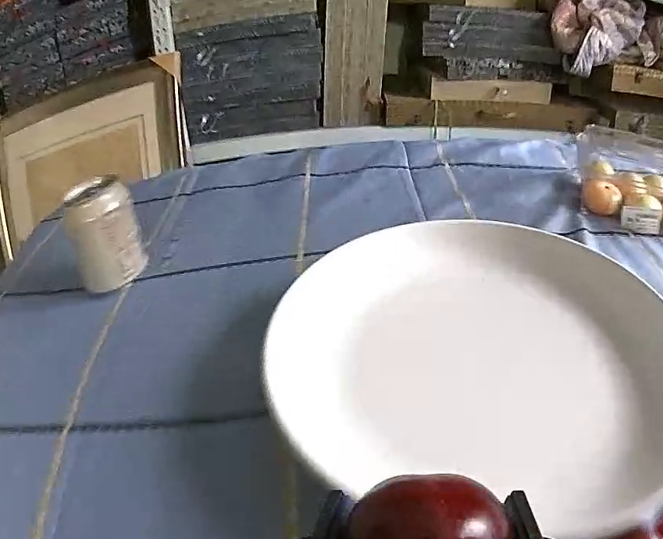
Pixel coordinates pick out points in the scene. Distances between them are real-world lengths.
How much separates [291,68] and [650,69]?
3.301 feet

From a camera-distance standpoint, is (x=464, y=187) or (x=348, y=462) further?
(x=464, y=187)

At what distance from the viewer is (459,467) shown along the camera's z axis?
0.22 m

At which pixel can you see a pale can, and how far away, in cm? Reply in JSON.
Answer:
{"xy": [105, 235], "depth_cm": 37.7}

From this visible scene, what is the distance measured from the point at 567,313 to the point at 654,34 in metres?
1.30

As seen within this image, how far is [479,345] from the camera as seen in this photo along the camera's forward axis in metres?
0.29

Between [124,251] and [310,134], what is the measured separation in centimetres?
105.1

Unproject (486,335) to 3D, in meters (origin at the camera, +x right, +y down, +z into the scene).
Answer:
(0.100, 0.042, 0.298)

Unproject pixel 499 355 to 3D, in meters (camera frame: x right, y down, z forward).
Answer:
(0.104, 0.052, 0.283)

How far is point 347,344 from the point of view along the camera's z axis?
0.30 meters

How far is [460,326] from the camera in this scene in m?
0.31

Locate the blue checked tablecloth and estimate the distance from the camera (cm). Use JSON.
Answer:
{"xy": [99, 476], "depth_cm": 24.5}

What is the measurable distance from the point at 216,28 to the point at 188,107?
0.794ft

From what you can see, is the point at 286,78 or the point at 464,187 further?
the point at 286,78

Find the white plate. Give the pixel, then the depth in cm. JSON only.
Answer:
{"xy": [482, 358], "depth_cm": 28.2}

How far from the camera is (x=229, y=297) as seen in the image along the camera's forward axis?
373 mm

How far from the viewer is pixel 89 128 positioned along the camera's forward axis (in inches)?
47.41

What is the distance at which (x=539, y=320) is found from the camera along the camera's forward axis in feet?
1.00

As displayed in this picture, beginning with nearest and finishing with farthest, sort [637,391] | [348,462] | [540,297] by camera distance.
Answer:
[348,462] < [637,391] < [540,297]

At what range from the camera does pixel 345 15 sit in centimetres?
120.9
